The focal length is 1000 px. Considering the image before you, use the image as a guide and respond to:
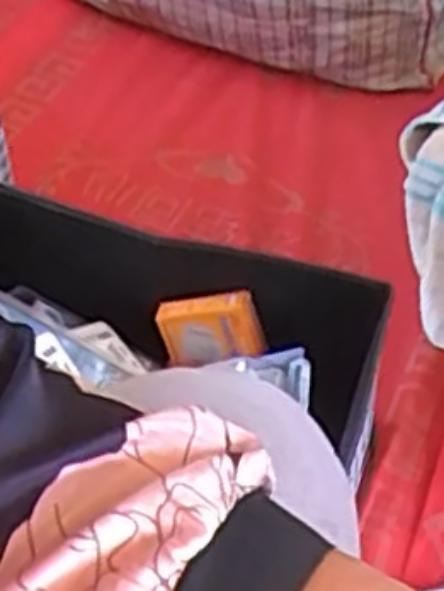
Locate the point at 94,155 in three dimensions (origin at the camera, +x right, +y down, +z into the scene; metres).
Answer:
(-0.160, -0.176, 1.264)

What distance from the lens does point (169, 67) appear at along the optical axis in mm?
1407

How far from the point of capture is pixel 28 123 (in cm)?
130.3

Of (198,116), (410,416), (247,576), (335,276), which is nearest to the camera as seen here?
(247,576)

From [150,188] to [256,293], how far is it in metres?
0.39

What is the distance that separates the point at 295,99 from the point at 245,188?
0.615 feet

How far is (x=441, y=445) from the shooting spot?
0.93 m

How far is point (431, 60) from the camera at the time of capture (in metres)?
1.33

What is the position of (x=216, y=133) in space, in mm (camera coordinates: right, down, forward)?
(-7, -210, 1294)

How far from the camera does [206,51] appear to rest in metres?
1.39

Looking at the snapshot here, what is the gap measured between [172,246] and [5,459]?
0.57m

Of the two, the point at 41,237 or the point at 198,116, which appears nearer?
the point at 41,237

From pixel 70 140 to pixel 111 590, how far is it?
1038mm

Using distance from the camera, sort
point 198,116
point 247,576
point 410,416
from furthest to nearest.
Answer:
point 198,116 > point 410,416 > point 247,576

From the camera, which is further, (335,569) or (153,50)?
(153,50)

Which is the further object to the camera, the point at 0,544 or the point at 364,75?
the point at 364,75

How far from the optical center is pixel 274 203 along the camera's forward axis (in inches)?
47.55

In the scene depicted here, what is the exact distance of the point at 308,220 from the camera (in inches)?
46.42

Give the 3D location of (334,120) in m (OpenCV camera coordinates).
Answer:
(0.149, -0.233, 1.313)

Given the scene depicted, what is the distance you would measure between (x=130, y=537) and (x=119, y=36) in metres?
1.23

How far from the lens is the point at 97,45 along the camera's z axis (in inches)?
56.74

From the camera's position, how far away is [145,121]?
1327 millimetres

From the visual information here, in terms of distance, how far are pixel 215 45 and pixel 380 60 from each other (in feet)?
0.76
